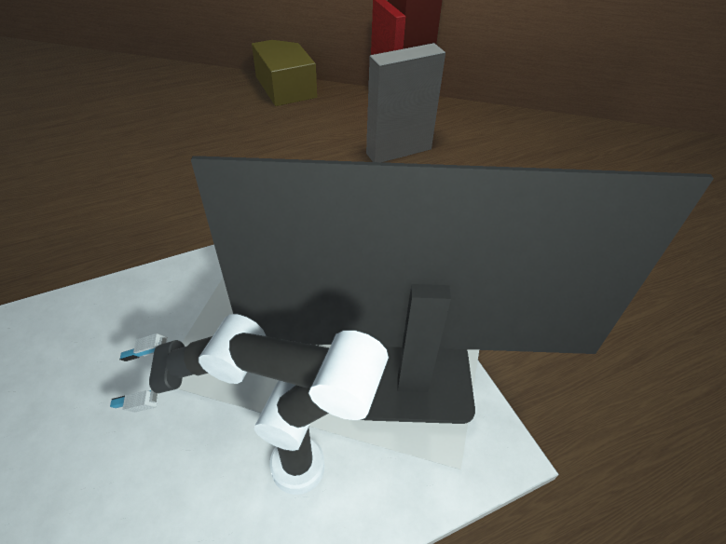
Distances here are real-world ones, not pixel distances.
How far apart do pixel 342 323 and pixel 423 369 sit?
0.541ft

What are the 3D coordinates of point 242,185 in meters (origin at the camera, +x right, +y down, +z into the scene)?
(-0.144, -0.103, 0.607)

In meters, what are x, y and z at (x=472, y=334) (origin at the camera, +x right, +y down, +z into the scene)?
(0.177, 0.102, 0.825)

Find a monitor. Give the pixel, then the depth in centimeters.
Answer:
[433,249], 67.9 centimeters

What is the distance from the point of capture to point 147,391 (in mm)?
754

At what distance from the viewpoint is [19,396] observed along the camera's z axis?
0.906 m

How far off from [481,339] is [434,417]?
0.167 meters

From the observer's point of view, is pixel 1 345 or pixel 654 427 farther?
pixel 654 427

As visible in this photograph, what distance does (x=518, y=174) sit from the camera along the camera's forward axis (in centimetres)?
58.5

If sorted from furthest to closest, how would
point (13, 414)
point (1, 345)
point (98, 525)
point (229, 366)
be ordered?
point (1, 345), point (13, 414), point (98, 525), point (229, 366)

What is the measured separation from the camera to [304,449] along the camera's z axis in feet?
2.406

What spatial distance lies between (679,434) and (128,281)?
6.355ft

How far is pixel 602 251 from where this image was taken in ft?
2.211

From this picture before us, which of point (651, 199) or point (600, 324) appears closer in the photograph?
point (651, 199)

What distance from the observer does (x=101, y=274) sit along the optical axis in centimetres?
232.1

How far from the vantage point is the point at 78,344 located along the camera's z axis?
0.982 m

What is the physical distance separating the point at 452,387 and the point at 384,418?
14.0 centimetres

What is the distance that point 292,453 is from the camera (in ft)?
2.379
